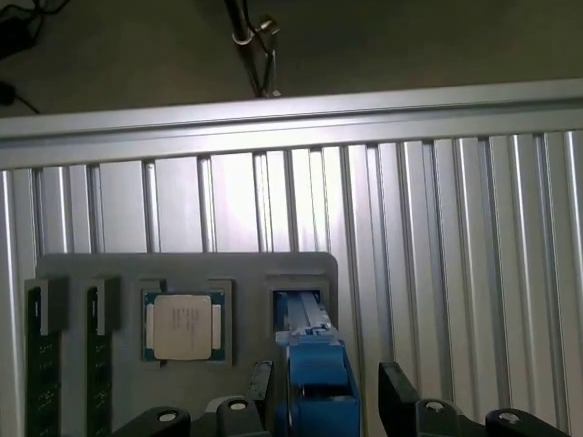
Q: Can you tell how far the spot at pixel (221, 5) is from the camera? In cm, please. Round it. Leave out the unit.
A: 113
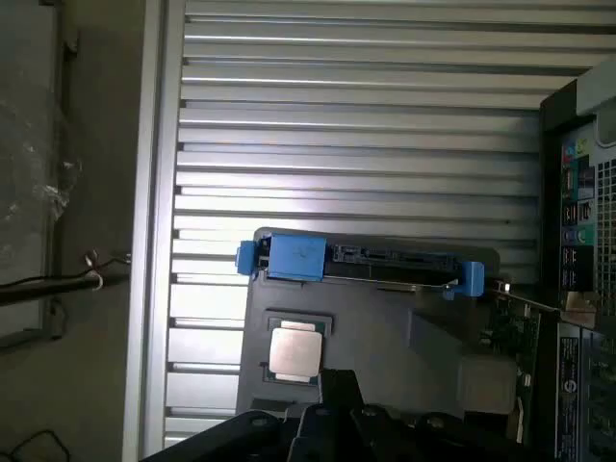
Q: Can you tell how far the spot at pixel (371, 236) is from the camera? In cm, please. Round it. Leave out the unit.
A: 34
